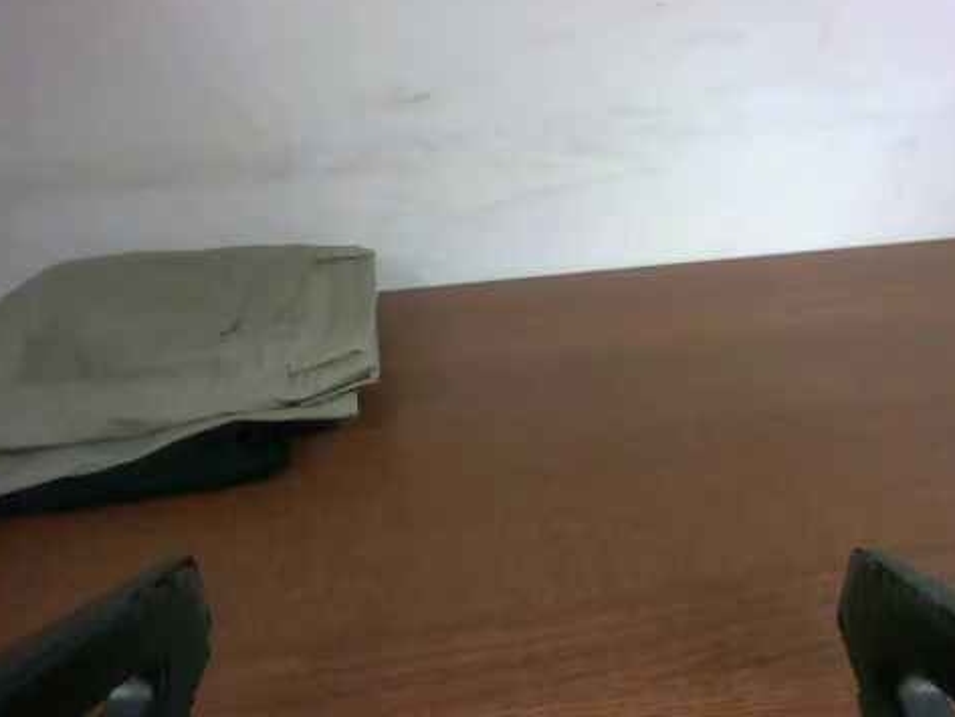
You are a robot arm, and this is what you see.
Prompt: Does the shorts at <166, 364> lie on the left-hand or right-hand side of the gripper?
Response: To center on the shorts at <166, 364>, the arm must translate left.

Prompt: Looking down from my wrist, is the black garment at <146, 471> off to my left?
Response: Yep

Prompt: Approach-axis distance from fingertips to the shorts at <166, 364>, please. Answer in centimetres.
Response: The forward offset of the shorts at <166, 364> from the gripper's fingertips along the gripper's axis is 30.0 cm.

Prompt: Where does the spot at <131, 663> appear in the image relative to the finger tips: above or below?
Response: The spot at <131, 663> appears below the finger tips in the image.

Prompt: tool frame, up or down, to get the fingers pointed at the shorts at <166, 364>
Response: In gripper coordinates, pointing straight at the shorts at <166, 364> requires the gripper to move down.

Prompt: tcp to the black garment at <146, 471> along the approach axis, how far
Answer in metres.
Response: Along the gripper's pointing direction, the black garment at <146, 471> lies ahead of the fingertips by 0.244 m.

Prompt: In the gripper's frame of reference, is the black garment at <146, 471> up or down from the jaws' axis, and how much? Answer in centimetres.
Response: The up/down offset of the black garment at <146, 471> from the tool axis, in the end effector's frame, is 15.9 cm down.

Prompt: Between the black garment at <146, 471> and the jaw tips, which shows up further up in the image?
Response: The black garment at <146, 471> is further up in the image.

